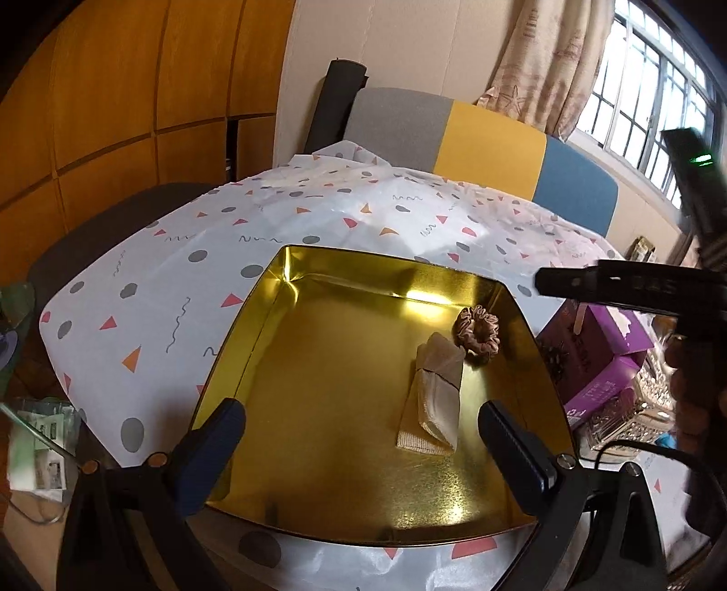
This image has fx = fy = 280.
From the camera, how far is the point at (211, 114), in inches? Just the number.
30.4
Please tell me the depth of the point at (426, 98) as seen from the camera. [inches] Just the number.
30.9
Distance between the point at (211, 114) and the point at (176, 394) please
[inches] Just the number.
44.7
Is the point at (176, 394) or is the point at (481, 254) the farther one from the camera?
point at (481, 254)
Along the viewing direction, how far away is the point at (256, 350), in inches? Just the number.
9.9
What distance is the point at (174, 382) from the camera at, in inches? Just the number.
8.2
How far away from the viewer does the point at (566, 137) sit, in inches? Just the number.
29.1
